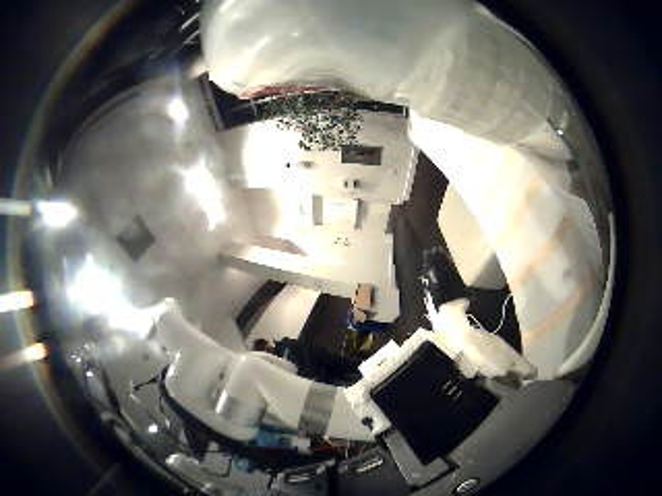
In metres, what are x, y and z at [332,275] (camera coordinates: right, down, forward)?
(0.052, 0.591, 2.860)

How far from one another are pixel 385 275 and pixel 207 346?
2928 millimetres

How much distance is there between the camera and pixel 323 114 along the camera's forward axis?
150.4 cm

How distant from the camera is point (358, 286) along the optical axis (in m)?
2.670

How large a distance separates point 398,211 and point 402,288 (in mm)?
1849

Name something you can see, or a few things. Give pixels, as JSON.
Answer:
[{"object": "black flat panel", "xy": [435, 397]}]

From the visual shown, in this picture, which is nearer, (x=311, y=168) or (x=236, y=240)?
(x=311, y=168)

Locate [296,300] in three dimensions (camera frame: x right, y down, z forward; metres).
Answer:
(-1.004, 1.764, 4.645)

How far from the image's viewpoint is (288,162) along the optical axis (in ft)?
9.728

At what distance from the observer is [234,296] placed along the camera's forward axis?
3993 millimetres

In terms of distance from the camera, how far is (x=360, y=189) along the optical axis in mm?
3041

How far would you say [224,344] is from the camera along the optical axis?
133.02 inches

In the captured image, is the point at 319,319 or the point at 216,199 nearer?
the point at 216,199

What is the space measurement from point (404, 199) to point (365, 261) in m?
1.502

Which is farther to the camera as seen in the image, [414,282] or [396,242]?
[396,242]

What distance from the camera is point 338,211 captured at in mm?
3728

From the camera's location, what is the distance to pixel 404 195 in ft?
9.467

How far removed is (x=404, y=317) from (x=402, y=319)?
6.7 centimetres
